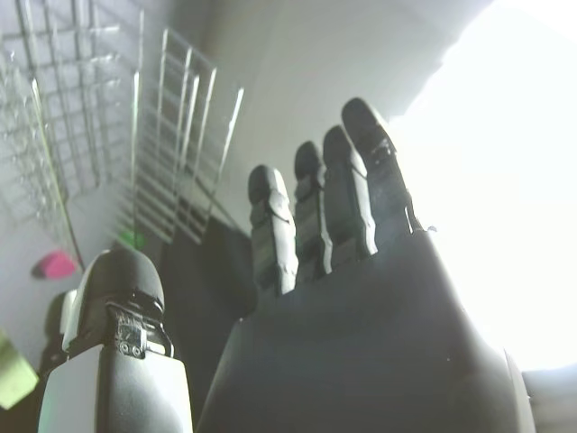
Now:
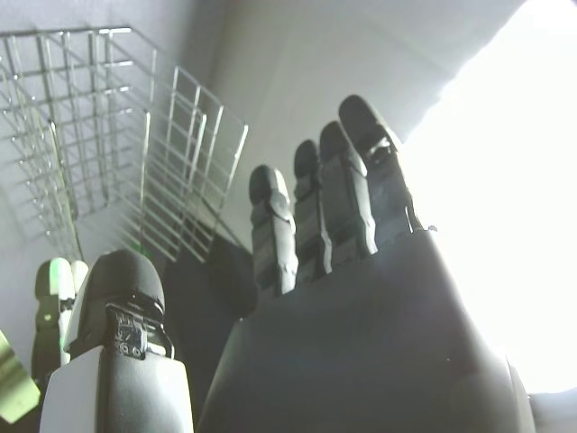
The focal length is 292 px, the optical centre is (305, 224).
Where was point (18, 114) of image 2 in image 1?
[1, 81]
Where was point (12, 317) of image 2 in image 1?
[5, 303]
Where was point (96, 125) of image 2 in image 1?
[83, 97]
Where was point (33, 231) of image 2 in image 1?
[23, 212]
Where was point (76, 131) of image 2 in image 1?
[62, 103]
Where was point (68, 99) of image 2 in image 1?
[52, 67]
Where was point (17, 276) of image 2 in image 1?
[8, 260]
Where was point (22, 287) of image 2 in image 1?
[14, 271]
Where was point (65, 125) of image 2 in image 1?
[50, 96]
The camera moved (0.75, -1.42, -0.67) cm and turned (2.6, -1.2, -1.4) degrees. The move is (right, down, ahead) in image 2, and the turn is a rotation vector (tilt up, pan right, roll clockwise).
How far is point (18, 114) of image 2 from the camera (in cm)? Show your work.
Match in image 1: (1, 81)
Lens distortion: too large to triangulate
Depth ≈ 22.8 cm
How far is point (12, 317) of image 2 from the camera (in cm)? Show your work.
Match in image 1: (5, 303)
Lens distortion: too large to triangulate
Depth ≈ 39.1 cm
